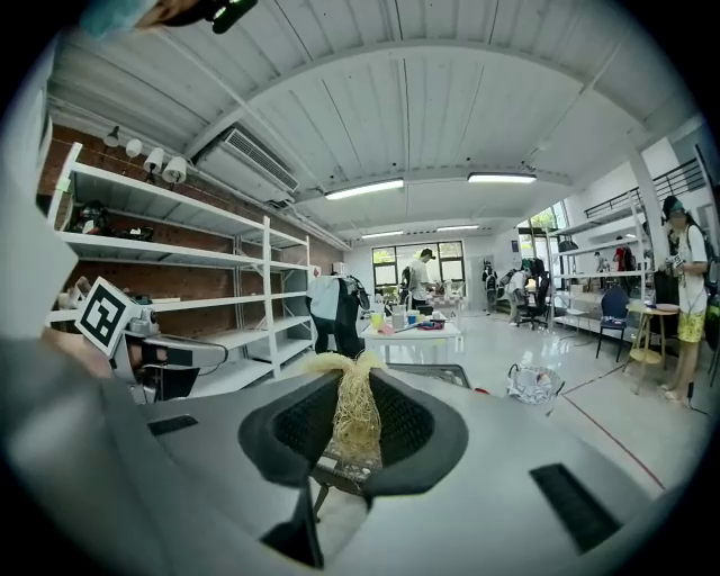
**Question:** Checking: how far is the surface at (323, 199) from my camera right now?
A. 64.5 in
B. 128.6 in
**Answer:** B. 128.6 in

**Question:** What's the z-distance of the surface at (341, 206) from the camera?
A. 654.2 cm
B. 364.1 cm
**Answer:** B. 364.1 cm

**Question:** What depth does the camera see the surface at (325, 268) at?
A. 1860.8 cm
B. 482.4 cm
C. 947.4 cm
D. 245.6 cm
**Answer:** B. 482.4 cm

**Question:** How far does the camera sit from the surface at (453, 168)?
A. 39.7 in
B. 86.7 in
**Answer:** B. 86.7 in

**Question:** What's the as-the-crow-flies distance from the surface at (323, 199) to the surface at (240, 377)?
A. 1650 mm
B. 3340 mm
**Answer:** B. 3340 mm

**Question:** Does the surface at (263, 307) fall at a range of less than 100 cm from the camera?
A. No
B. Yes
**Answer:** A. No

